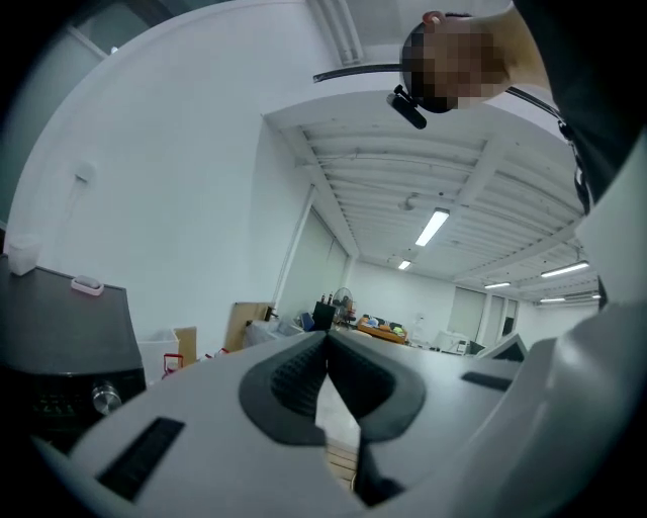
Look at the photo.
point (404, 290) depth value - 5.4 m
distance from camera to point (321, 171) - 2.0 m
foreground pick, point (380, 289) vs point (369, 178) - point (369, 178)
